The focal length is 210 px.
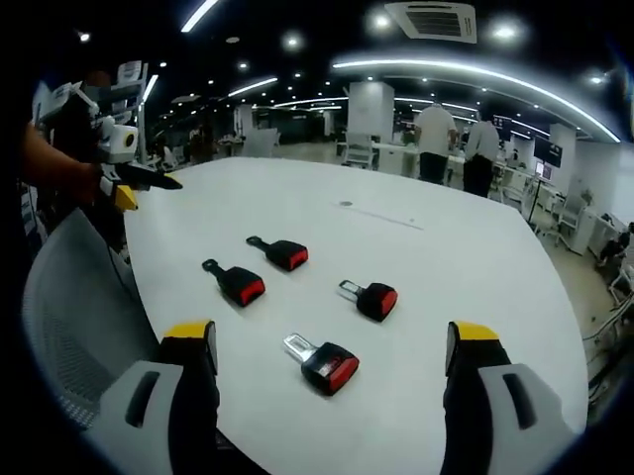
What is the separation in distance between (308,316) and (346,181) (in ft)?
2.50

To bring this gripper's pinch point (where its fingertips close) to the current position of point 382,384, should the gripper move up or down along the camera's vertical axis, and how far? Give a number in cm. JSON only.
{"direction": "down", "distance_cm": 10.0}

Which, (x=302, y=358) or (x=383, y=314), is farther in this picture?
(x=383, y=314)

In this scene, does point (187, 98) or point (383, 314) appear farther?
point (187, 98)

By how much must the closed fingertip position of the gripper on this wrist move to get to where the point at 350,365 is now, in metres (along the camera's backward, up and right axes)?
(-0.057, -0.071, 0.023)

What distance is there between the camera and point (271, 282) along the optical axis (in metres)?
0.33

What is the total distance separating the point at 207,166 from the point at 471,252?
182.3 centimetres

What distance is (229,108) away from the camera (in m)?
5.29

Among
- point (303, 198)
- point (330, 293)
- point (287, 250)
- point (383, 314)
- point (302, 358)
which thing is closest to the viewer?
point (302, 358)

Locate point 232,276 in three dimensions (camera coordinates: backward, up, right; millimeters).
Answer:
(-291, -63, -137)

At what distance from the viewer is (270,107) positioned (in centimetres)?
565.3

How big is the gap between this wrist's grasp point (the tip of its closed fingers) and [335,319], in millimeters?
152

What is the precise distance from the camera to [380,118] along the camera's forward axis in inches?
186.20

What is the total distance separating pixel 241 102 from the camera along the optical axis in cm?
531.6

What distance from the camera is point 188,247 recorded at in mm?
416

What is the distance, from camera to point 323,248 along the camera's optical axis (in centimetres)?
42.5

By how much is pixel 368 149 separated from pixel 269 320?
10.728 feet

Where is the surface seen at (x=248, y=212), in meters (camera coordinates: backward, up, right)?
(-0.597, 0.068, -0.225)

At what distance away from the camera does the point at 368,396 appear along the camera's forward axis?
16.7cm

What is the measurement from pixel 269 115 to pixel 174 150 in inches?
124.39

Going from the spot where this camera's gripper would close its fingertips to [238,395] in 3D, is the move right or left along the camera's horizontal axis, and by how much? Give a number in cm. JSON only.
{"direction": "left", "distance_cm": 9.4}

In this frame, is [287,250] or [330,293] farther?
[287,250]

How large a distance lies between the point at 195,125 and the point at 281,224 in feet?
21.81

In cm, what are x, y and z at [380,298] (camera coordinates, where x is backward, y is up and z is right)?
(-26.4, -8.5, 7.7)

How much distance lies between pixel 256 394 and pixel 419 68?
608.7cm

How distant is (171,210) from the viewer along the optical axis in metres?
0.64

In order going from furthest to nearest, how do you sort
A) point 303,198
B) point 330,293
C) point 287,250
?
point 303,198 > point 287,250 > point 330,293
